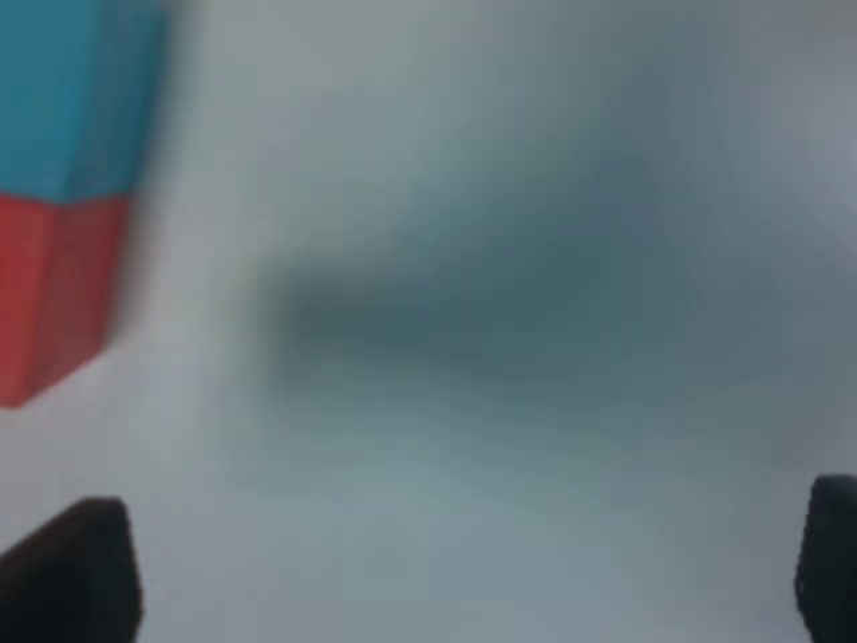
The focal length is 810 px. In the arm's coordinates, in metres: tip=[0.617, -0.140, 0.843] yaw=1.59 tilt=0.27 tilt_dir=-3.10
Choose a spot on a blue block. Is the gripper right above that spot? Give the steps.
Blue block: at (78, 114)
Going straight down, the gripper lands at: (433, 409)
Offset right in the picture ~ -0.069 m
Offset up in the picture ~ 0.063 m
Picture right, in the arm's axes = (cos(yaw), sin(yaw)) = (cos(1.59), sin(1.59)) = (-0.019, 1.000)
Picture up, in the arm's axes = (-sin(yaw), cos(yaw)) = (-1.000, -0.019)
Move = offset right * picture right + offset up * picture up = -0.069 * (-0.019, 1.000) + 0.063 * (-1.000, -0.019) = (-0.062, -0.070) m
New position = tip + move = (0.617, -0.140) + (-0.062, -0.070) = (0.555, -0.210) m
Distance to move = sqrt((-0.062)**2 + (-0.070)**2) = 0.094 m
Lined up (within 0.02 m)? 0.094 >= 0.02, so no
